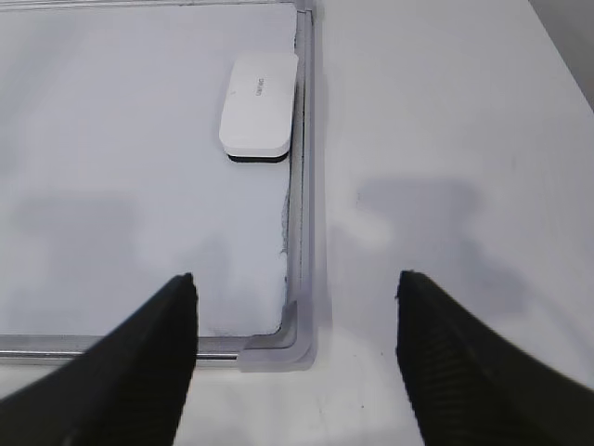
<question>Width across the eraser, please. (in inches)</question>
<answer>about 2.5 inches</answer>
<question>Judging from the image, how far is the eraser at (259, 105) from the table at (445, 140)? (in inches)</question>
<answer>about 6.8 inches</answer>
